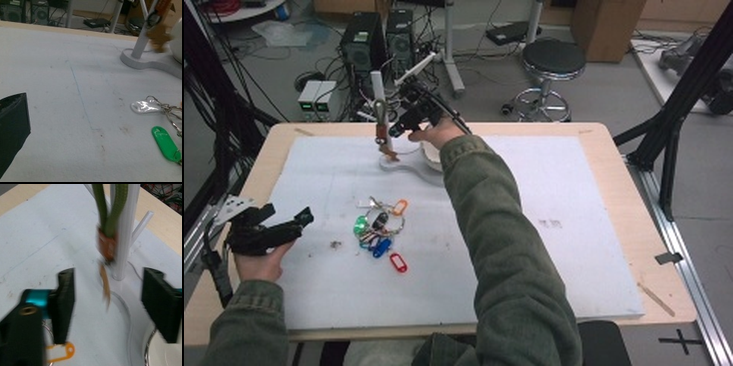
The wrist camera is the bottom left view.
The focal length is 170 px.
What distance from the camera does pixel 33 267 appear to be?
11.89 inches

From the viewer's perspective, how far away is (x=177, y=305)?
0.244 feet

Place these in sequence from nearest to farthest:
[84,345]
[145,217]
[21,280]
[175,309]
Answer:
[175,309]
[145,217]
[84,345]
[21,280]

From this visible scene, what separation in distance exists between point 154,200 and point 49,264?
255mm

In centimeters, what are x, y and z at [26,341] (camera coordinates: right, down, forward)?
(-2.0, 2.1, 5.1)

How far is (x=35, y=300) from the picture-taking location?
7.7 cm

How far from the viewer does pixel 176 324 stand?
0.08 meters

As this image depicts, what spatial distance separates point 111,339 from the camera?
0.24 meters

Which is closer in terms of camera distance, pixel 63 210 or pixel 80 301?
pixel 80 301

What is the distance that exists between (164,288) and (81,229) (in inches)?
10.28

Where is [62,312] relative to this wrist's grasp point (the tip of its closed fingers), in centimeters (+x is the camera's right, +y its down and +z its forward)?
(-2.2, 1.1, -3.6)

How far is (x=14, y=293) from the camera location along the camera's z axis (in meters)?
0.29

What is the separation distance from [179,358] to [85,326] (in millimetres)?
132

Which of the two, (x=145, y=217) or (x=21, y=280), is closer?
(x=145, y=217)

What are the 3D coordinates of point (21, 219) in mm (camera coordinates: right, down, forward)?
(-147, -117, 349)

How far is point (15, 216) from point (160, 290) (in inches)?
14.30

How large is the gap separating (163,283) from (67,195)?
33.5 centimetres

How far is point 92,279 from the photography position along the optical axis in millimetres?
277

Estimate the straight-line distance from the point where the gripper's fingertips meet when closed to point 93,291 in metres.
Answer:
0.16

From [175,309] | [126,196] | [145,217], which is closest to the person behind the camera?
[175,309]

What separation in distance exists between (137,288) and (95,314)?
0.245 ft

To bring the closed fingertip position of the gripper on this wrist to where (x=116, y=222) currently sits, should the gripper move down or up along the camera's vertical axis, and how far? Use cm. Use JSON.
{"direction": "up", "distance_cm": 4.9}

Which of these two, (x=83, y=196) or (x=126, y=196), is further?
(x=83, y=196)

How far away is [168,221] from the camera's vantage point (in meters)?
0.32

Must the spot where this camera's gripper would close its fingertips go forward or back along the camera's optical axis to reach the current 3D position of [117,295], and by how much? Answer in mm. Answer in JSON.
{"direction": "forward", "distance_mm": 142}

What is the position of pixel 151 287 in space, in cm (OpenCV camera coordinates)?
(3.5, 0.7, 9.5)

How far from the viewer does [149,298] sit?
0.10m
